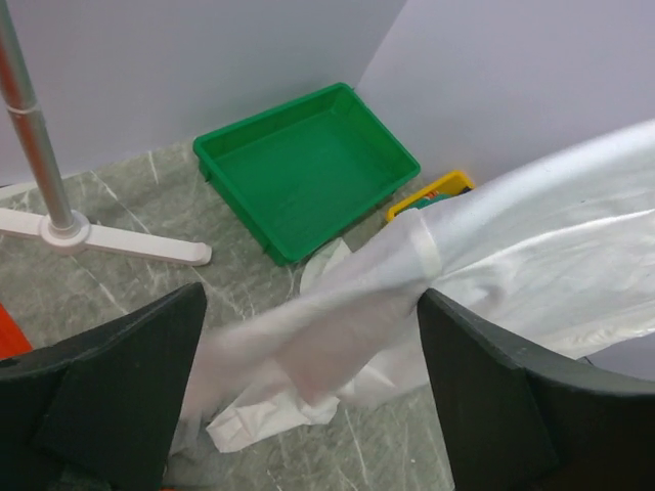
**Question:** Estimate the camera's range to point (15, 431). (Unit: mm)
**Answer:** 61 millimetres

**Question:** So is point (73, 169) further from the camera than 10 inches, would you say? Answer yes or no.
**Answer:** yes

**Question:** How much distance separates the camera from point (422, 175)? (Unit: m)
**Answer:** 0.880 metres

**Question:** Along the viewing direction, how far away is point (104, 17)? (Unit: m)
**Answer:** 0.435 metres

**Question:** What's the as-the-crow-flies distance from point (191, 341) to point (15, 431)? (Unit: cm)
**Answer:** 7.6 centimetres

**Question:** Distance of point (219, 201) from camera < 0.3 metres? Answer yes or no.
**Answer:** no

